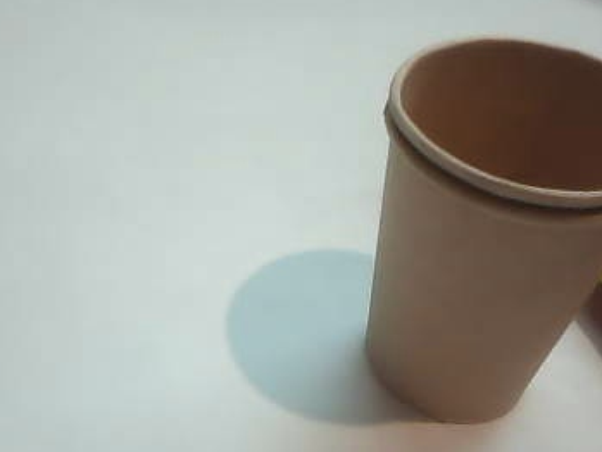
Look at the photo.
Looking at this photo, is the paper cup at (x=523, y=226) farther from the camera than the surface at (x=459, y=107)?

no

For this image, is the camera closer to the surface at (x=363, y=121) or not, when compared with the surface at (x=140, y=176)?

no

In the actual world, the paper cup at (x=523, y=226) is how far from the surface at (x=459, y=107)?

Approximately 6.5 centimeters.

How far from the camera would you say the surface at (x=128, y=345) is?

Around 25.6 centimeters.

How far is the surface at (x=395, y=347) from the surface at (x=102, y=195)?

Around 14.0 centimeters.

